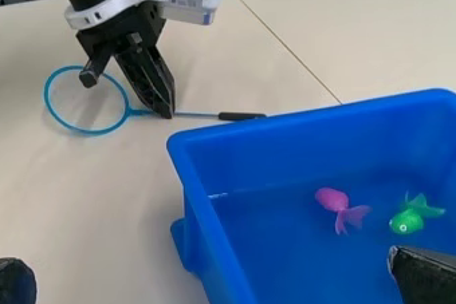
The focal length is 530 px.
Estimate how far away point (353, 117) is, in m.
0.333
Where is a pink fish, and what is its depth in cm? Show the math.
Location: (333, 200)
Opposite edges: (315, 199), (361, 224)
Apparent size = sqrt((361 - 315)^2 + (224 - 199)^2) = 52 px
Real size: about 3.5 cm
Distance = focal length * real size / apparent size = 530 * 3.5 / 52 = 35.7 cm
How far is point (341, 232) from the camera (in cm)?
34.0
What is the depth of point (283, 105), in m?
0.462
